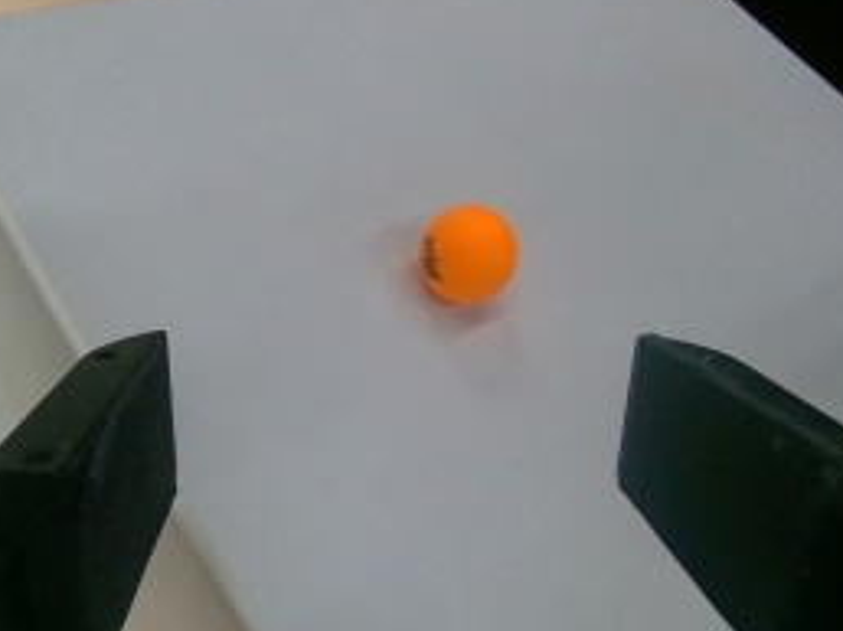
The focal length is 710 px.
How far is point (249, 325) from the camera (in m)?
0.274
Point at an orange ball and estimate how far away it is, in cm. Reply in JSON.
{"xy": [468, 250], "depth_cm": 28.1}
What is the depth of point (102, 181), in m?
0.291
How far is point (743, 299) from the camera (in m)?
0.359
